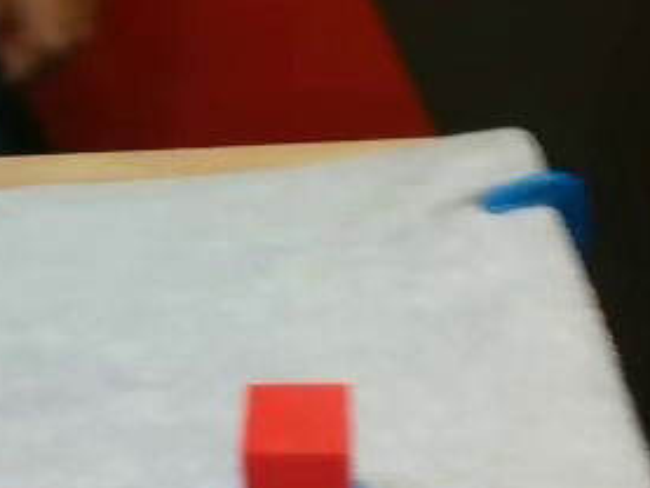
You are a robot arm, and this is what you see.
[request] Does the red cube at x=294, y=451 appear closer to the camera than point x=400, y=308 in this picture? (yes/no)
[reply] yes
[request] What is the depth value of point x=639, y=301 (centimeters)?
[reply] 138.8 centimeters
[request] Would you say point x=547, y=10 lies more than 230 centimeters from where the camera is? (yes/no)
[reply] no
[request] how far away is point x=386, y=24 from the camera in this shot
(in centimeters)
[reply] 131.7 centimeters
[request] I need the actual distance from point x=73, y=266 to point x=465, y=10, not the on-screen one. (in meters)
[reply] 0.665 meters
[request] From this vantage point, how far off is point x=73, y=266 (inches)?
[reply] 28.7 inches
